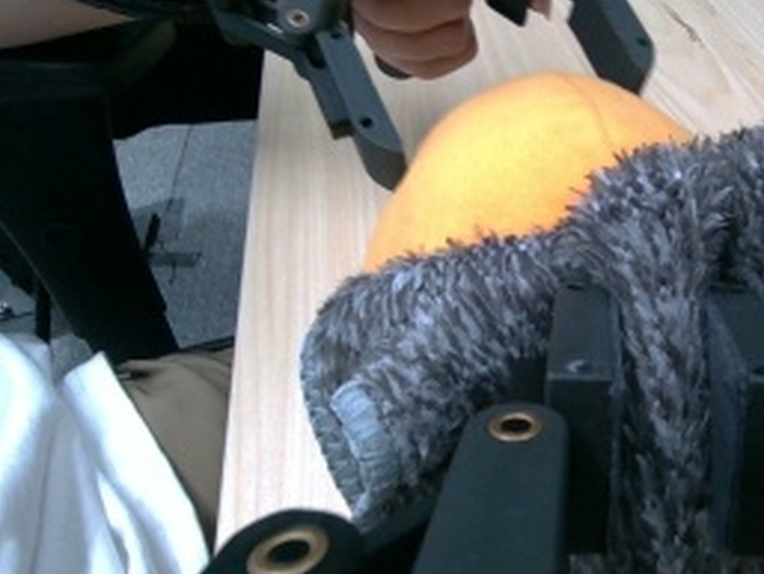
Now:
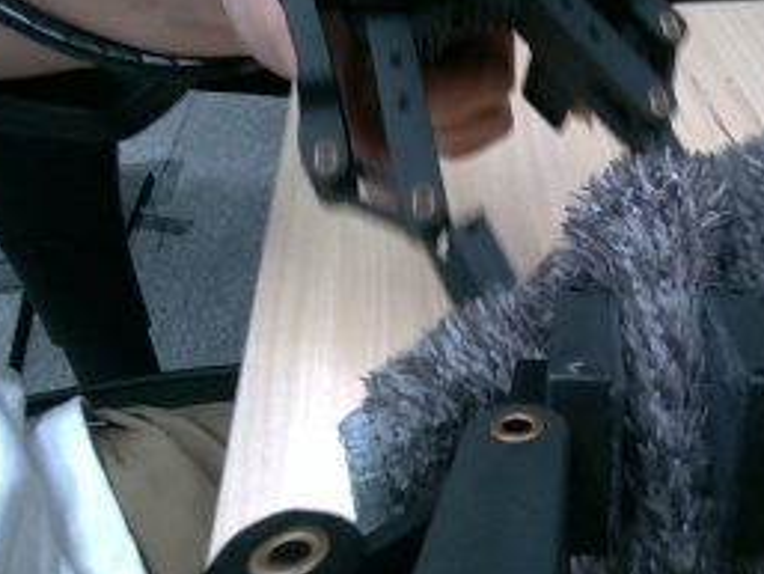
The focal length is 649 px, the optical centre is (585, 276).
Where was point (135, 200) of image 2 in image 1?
[144, 238]
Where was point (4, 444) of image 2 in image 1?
[34, 385]
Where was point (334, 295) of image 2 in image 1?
[322, 201]
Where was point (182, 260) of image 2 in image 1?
[196, 289]
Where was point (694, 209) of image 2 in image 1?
moved
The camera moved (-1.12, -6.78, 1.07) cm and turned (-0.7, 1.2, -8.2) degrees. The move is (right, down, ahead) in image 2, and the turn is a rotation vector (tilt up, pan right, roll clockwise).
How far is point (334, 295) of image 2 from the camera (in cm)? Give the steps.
Match in image 1: (322, 201)
Lens distortion: small
Without the rotation = (322, 201) rotated by (0.7, -1.2, 8.2) degrees = (320, 154)
Shift in y = 154 - 295 = -141 px
Pixels from centre = 154 - 276 = -122 px
Depth = (focal length * move down - pixels from centre * move ahead) / shift = (649 * (-6.78) - (-122) * 1.07) / (-141) = (-4400.22 - (-130.54)) / (-141) = -4269.68 / (-141) = 30.3 cm
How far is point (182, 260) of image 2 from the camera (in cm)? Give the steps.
Match in image 1: (196, 289)
Lens distortion: small
Without the rotation = (196, 289) rotated by (0.7, -1.2, 8.2) degrees = (180, 224)
Shift in y = 224 - 260 = -36 px
Pixels from centre = 224 - 276 = -52 px
Depth = (focal length * move down - pixels from centre * move ahead) / shift = (649 * (-6.78) - (-52) * 1.07) / (-36) = (-4400.22 - (-55.64)) / (-36) = -4344.58 / (-36) = 120.7 cm
